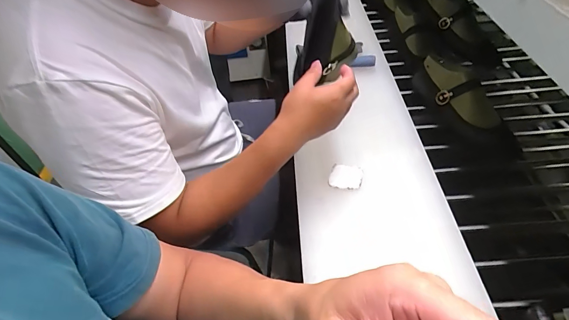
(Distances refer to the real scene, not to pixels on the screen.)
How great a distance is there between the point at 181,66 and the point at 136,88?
6.31 inches

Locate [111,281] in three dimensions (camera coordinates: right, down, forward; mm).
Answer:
(-149, 105, 286)

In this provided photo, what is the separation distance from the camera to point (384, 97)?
28.79 inches

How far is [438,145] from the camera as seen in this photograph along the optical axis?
70.0 centimetres

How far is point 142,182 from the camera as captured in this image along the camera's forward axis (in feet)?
1.417

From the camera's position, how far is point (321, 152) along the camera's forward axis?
53.8 cm

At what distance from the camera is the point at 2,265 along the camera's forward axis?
211 mm

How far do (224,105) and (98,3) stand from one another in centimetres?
36.2

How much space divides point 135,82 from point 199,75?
0.813ft

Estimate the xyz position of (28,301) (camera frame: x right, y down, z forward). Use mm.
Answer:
(-167, 93, 216)

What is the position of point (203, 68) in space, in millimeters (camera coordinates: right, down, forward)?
(-161, -183, 664)

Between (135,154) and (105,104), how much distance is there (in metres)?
0.072

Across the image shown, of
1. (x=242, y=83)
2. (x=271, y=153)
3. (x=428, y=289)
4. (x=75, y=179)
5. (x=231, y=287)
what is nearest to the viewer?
(x=428, y=289)

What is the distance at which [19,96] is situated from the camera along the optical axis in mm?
343

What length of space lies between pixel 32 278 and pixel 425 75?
0.790 metres

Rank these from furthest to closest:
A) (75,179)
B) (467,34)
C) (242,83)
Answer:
(242,83) > (467,34) > (75,179)

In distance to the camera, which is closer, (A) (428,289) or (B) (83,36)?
(A) (428,289)

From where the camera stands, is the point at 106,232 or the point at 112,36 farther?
the point at 112,36

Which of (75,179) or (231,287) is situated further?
(75,179)

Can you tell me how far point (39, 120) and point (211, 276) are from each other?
0.249 m

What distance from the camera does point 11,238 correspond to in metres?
0.221

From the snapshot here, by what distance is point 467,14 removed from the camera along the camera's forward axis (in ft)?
2.883

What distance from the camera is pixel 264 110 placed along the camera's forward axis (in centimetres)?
105.5
